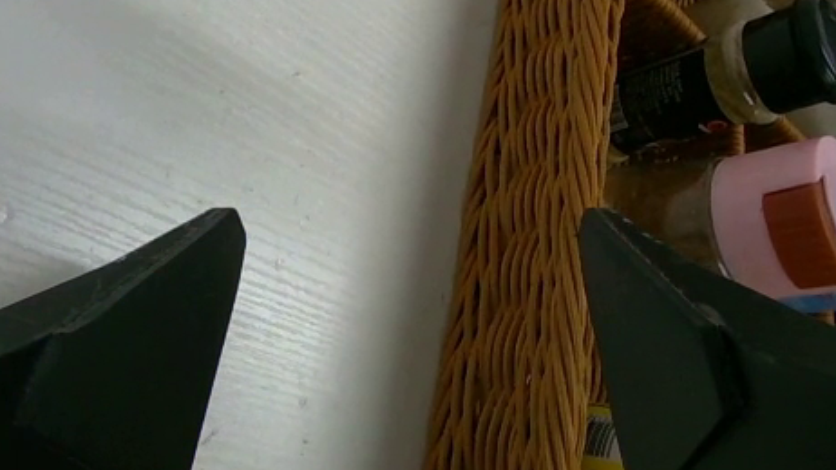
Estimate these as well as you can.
### how far left-right is the small bottle near <782, 62> relative to the hand
A) left 5.0 in
B) right 5.0 in
B) right 5.0 in

### how far left-right is the wicker tray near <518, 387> relative to the hand
A) left 1.2 in
B) right 1.2 in
B) right 1.2 in

### How deep is the small bottle near <782, 62> relative to the fingertips, in the gripper's pointing direction?
A) 5.7 in
B) 3.8 in
B) 3.8 in

